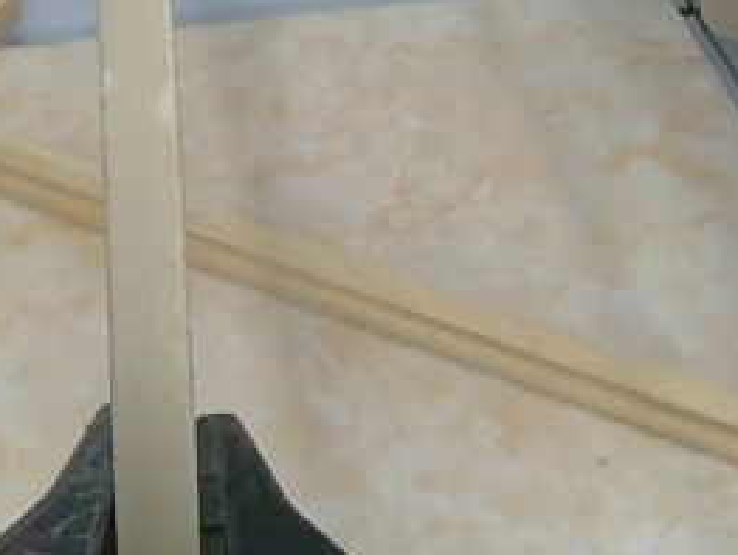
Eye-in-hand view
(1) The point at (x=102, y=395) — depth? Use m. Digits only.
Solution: 0.550
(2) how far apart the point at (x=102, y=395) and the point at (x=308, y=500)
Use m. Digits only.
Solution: 0.117
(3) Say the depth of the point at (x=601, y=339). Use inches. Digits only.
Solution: 23.8
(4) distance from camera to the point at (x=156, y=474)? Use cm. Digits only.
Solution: 9.7
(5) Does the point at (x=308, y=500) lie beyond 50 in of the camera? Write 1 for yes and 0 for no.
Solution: 0
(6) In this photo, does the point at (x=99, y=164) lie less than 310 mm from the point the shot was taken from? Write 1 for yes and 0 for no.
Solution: 0
